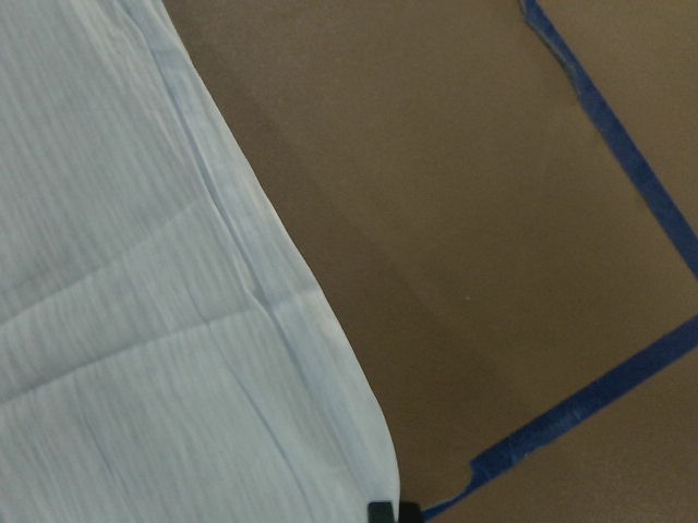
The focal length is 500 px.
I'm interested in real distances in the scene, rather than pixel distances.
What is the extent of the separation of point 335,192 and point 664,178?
0.433 feet

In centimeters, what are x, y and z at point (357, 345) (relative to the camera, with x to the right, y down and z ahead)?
(0.3, 3.2, 19.0)

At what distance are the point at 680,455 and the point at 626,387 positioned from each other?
0.102 ft

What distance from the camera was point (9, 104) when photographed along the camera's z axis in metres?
0.20

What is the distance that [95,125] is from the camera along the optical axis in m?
0.20

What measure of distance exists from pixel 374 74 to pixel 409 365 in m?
0.12

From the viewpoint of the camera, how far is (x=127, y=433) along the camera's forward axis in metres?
0.18

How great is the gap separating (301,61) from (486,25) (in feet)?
0.26

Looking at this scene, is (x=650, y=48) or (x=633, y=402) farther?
(x=650, y=48)

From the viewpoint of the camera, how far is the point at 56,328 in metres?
0.19

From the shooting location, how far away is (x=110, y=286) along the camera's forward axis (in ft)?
0.62

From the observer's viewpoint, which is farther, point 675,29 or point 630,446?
point 675,29

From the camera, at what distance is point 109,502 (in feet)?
0.58

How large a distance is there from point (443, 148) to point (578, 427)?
11.8 cm

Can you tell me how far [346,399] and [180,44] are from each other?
0.15 metres

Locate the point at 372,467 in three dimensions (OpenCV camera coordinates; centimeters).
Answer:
(0.7, 6.8, 16.6)

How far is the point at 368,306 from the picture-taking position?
192 mm

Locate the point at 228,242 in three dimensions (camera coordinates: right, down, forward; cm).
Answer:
(-4.7, -0.7, 19.3)

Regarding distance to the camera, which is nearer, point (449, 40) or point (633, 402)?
point (633, 402)

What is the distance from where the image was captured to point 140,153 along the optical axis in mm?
199

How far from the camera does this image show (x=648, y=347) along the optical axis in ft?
0.63
